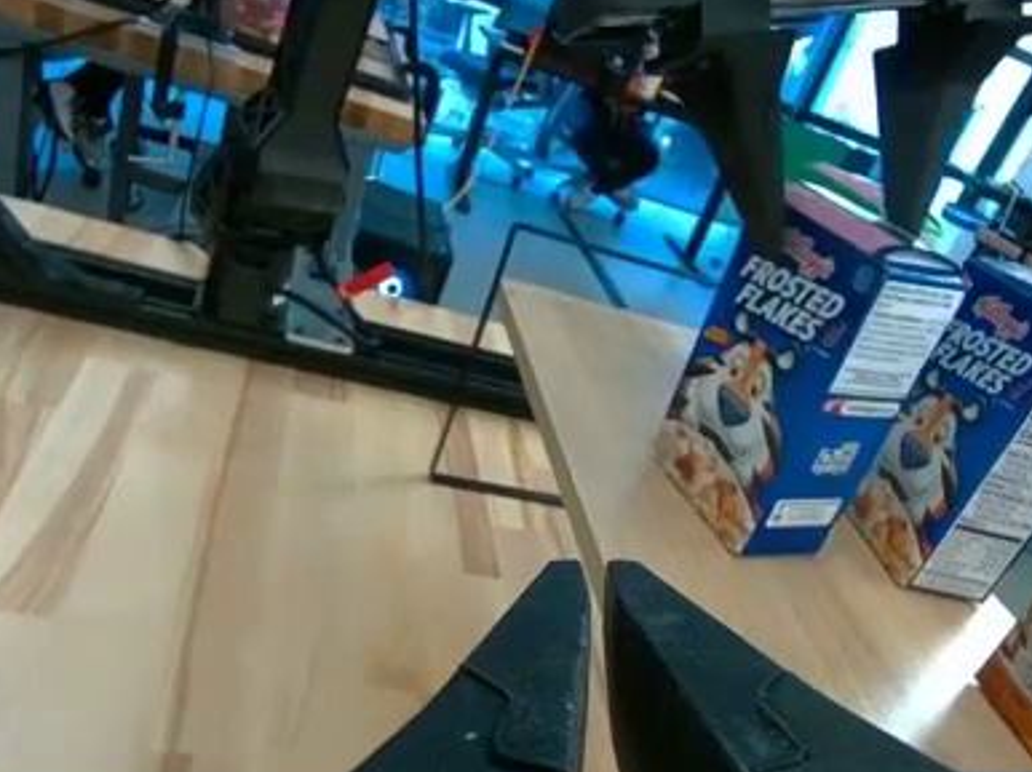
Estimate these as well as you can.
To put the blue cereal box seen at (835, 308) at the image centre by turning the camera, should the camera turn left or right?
right
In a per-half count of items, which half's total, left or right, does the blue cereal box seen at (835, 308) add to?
right
